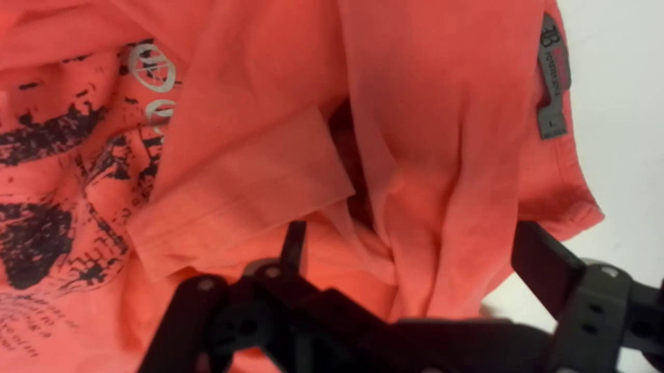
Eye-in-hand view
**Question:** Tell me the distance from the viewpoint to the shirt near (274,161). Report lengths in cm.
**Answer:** I'd estimate 17.4 cm.

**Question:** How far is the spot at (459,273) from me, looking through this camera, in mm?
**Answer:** The spot at (459,273) sits about 192 mm away.

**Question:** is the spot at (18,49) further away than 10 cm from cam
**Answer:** yes

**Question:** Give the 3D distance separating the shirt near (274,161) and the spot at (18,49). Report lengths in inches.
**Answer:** 4.7 in or so.

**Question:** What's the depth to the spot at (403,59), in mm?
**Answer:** 169 mm, roughly.

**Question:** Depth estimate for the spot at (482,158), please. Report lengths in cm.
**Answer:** Close to 18.2 cm.

